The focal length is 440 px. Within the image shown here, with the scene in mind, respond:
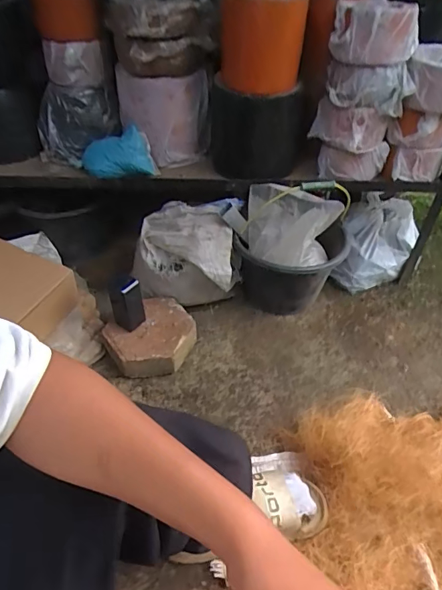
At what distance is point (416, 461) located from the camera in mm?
791

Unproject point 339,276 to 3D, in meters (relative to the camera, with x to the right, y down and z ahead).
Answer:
(0.335, -0.053, 1.253)

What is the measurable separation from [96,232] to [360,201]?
0.78 metres

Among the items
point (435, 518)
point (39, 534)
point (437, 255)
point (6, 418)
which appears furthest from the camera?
point (437, 255)

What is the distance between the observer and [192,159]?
110.8cm

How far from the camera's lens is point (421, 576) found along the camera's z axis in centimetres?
70.3

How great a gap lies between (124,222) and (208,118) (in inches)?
13.12

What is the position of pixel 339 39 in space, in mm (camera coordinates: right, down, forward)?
(234, -501, 869)

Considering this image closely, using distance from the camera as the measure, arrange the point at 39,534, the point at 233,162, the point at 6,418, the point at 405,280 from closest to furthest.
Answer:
the point at 6,418 → the point at 39,534 → the point at 233,162 → the point at 405,280

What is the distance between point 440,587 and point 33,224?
3.666 ft

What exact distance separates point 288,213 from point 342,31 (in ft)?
1.32

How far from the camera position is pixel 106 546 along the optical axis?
0.41 m

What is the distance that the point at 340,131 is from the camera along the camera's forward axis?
3.324 ft

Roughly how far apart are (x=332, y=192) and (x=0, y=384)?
0.93 metres

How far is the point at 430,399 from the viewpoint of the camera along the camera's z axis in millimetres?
1007

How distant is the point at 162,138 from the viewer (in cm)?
102.1

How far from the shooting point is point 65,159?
1035mm

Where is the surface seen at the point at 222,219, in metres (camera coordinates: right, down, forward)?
(0.002, -0.178, 1.037)

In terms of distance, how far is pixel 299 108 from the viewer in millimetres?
1011

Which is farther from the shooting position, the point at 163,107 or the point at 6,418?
the point at 163,107

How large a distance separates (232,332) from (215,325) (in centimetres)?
5.0

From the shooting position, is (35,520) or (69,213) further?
(69,213)

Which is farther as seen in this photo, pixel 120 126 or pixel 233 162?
pixel 233 162
